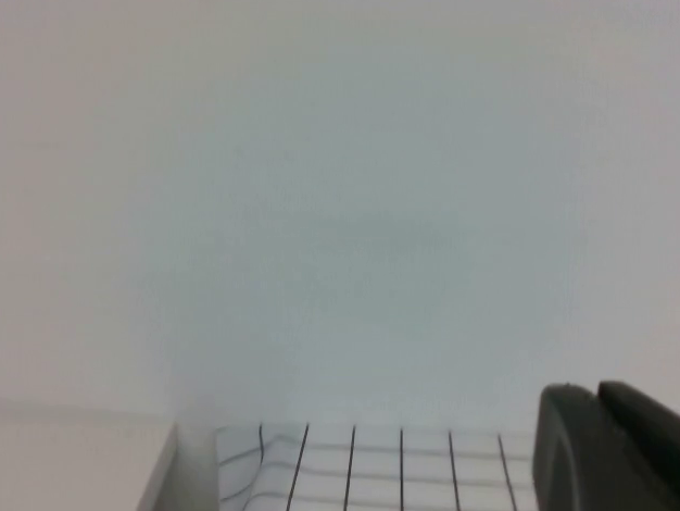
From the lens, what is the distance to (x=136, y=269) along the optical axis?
1.989ft

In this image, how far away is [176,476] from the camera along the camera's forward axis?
70.1cm

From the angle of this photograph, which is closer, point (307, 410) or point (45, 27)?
point (45, 27)

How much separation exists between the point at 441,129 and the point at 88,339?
0.388m

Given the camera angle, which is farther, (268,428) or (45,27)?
(268,428)

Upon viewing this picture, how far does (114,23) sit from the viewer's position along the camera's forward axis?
0.523 meters

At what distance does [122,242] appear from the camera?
597 millimetres

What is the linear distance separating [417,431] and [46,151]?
0.439 metres

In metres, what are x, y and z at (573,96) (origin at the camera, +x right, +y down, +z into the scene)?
(0.184, -0.126, 0.526)

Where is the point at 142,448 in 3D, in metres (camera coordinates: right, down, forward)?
(-0.193, 0.189, 0.642)

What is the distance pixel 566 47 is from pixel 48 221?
0.462 metres

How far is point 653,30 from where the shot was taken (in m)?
0.503

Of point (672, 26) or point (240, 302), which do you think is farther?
point (240, 302)

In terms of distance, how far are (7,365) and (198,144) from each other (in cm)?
30.8

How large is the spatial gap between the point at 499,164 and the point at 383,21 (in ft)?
0.491

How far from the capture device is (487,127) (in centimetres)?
54.0

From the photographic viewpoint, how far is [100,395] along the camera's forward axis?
663 mm

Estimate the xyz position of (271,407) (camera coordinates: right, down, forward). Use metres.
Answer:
(-0.070, 0.153, 0.661)

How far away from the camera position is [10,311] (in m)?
0.629

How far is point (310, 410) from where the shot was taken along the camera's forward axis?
661mm

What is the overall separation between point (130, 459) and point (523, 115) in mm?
473
